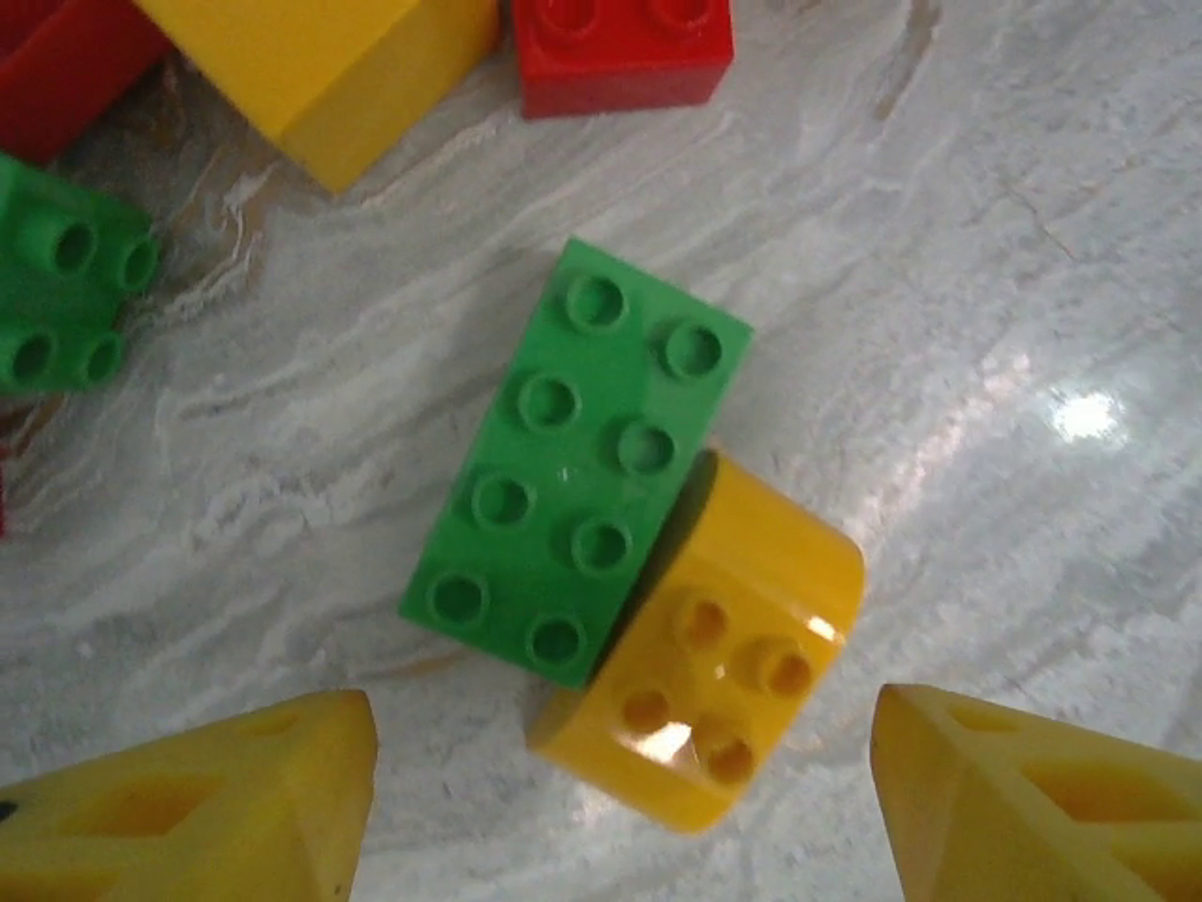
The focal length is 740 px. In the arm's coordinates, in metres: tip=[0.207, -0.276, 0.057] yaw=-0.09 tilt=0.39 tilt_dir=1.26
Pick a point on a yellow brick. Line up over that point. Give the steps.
Yellow brick: pixel (740, 624)
Where the gripper would land: (607, 666)
Gap right in the picture ≈ 0.022 m
Gap up in the picture ≈ 0.006 m
Picture right, in the arm's axes = (cos(yaw), sin(yaw)) = (cos(-0.09), sin(-0.09)) = (0.996, -0.090)
Picture up, in the arm's axes = (-sin(yaw), cos(yaw)) = (0.090, 0.996)
Move = gap right × picture right + gap up × picture up = 0.022 × (0.996, -0.090) + 0.006 × (0.090, 0.996) = (0.022, 0.004) m
Goal = tip + move = (0.207, -0.276) + (0.022, 0.004) = (0.229, -0.272) m
Length of the move = √(0.022² + 0.004²) = 0.022 m
Lined up before the move (within 0.02 m)? 0.022 ≥ 0.02, so no
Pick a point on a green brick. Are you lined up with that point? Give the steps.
Green brick: pixel (624, 365)
Where the gripper would land: (607, 666)
Gap right in the picture ≈ 0.003 m
Gap up in the picture ≈ 0.047 m
Picture right, in the arm's axes = (cos(yaw), sin(yaw)) = (cos(-0.09), sin(-0.09)) = (0.996, -0.090)
Picture up, in the arm's axes = (-sin(yaw), cos(yaw)) = (0.090, 0.996)
Move = gap right × picture right + gap up × picture up = 0.003 × (0.996, -0.090) + 0.047 × (0.090, 0.996) = (0.007, 0.047) m
Goal = tip + move = (0.207, -0.276) + (0.007, 0.047) = (0.214, -0.229) m
Length of the move = √(0.007² + 0.047²) = 0.048 m
Lined up (within 0.02 m)? 0.048 ≥ 0.02, so no
